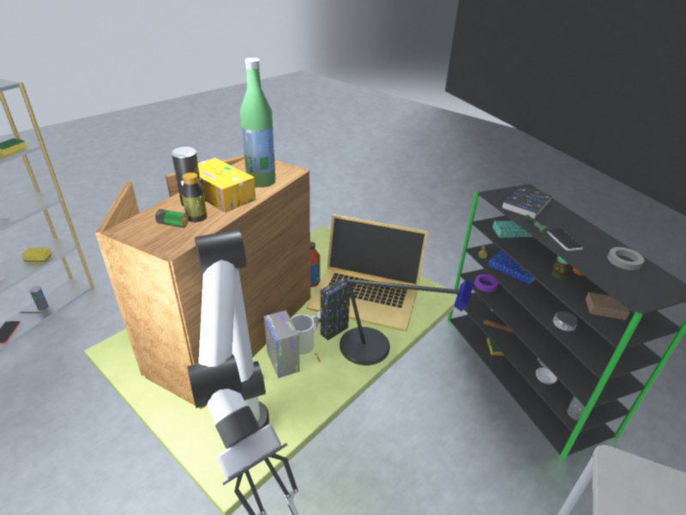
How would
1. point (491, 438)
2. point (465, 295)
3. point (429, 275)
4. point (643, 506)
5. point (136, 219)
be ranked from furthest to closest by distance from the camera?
point (429, 275) > point (491, 438) > point (643, 506) > point (465, 295) > point (136, 219)

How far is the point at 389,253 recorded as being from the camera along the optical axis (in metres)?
1.580

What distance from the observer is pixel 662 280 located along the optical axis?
5.241ft

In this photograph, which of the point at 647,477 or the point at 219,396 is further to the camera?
the point at 647,477

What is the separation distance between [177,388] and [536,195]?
1.655 meters

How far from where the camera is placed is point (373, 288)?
1576mm

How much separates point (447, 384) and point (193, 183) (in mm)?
1633

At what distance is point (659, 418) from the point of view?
6.791 feet

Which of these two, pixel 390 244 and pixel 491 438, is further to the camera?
pixel 491 438

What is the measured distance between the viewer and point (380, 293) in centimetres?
155.5

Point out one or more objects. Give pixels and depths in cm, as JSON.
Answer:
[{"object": "box", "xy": [282, 343], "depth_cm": 119.5}, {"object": "mug", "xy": [305, 336], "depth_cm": 129.8}, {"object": "battery", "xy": [171, 218], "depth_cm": 99.8}]

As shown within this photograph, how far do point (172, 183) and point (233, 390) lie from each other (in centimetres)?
65.2

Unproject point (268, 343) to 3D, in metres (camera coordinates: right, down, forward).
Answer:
(-0.205, 0.238, 1.278)

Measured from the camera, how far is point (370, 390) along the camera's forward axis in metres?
2.146

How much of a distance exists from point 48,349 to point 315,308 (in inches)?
63.46

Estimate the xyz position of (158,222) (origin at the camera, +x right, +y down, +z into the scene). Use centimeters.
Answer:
(-40.5, -7.6, 101.3)

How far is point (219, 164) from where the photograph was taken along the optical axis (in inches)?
45.22

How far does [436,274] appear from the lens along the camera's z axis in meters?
2.904
